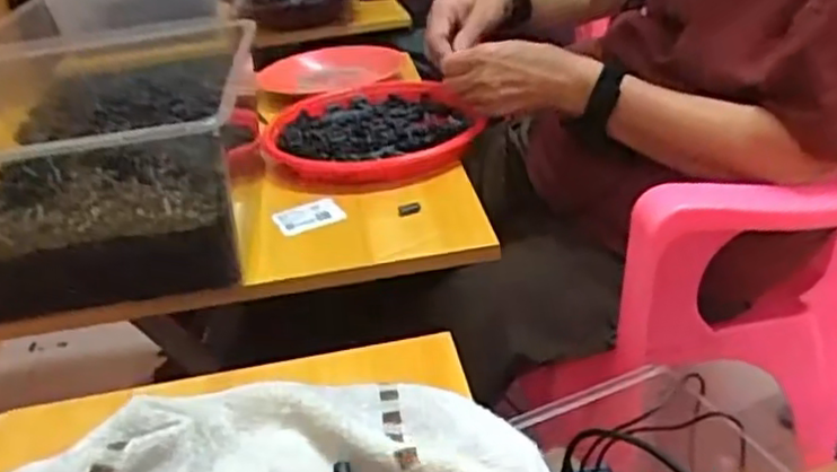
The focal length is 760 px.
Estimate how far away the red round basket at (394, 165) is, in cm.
82.8
